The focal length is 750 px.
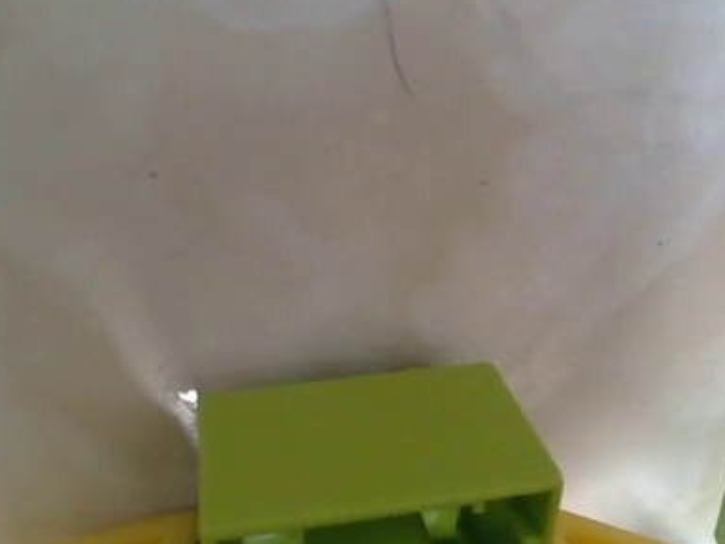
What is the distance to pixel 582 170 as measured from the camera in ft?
0.262

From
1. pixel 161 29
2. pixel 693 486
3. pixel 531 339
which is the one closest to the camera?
pixel 161 29

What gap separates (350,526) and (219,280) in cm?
2.8

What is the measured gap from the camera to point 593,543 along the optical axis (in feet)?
0.262

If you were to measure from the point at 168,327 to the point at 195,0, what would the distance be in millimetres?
32

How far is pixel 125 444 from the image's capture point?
8.2cm

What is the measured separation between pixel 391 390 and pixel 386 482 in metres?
0.013

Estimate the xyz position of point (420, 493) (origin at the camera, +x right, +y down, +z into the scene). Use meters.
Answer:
(0.005, 0.020, 0.068)

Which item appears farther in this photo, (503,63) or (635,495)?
(635,495)

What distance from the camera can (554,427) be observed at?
9.7cm

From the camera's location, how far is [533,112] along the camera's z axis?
0.247ft

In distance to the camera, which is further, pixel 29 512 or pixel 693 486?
pixel 693 486

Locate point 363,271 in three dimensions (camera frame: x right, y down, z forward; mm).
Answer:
(0, 0, 79)

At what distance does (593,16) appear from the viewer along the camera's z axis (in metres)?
0.072

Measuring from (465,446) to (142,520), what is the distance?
0.039m

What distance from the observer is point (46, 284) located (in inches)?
2.79

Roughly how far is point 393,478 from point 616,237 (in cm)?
3.9

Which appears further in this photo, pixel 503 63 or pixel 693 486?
pixel 693 486

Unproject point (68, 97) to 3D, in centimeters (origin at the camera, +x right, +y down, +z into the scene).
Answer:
(-2.5, -1.5, 6.4)

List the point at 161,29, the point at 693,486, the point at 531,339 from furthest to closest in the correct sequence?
the point at 693,486, the point at 531,339, the point at 161,29

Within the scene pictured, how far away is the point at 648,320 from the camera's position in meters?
0.092

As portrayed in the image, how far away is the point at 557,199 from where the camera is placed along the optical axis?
8.1cm
